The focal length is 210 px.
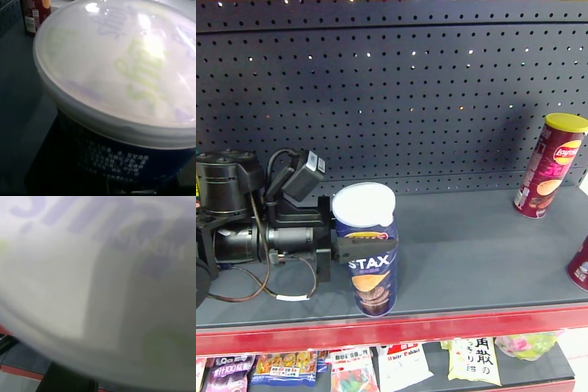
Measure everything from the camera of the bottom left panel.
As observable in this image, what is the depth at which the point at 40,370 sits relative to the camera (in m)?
1.037

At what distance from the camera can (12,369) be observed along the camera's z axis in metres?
1.084

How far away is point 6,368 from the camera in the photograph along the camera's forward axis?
3.599 feet

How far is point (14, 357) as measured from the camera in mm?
1102
